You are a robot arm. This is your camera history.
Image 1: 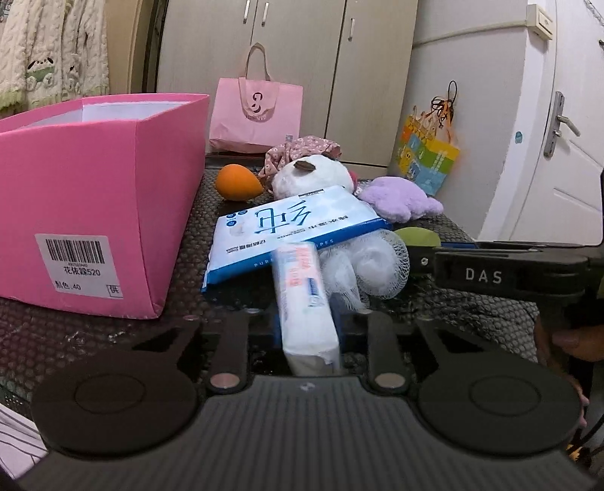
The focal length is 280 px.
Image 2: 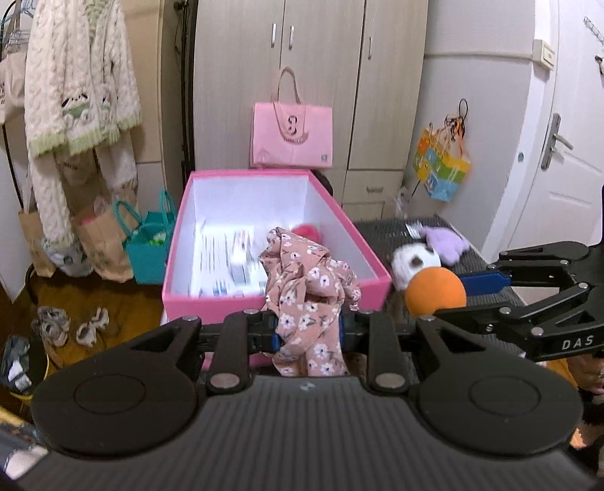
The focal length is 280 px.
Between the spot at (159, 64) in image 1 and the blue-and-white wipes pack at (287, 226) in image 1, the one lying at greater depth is the spot at (159, 64) in image 1.
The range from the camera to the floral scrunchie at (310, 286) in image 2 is 13.0cm.
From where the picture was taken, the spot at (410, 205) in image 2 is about 140.4cm away.
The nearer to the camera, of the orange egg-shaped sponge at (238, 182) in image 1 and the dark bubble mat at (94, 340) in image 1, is the dark bubble mat.
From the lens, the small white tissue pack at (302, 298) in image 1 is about 11.9cm away.
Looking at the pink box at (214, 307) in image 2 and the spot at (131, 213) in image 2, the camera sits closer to the pink box at (214, 307) in image 2.
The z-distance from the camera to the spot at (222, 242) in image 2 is 45.4cm.
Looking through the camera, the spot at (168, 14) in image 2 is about 85.8cm away.
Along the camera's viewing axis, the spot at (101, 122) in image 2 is 74.2cm out.
